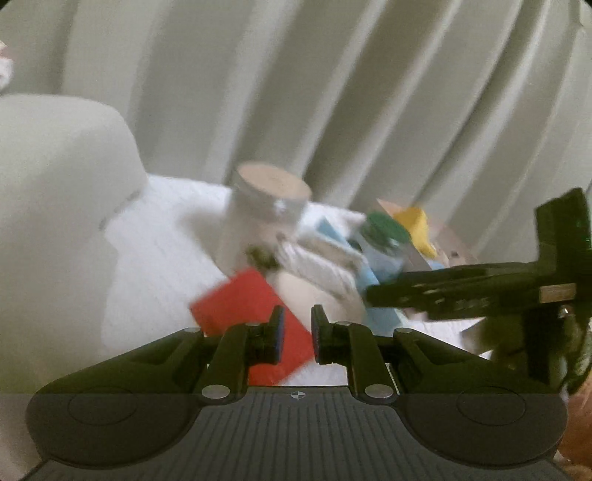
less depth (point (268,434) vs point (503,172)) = point (268,434)
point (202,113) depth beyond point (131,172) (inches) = 3.3
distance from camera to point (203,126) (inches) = 14.7
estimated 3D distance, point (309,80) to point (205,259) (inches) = 12.1
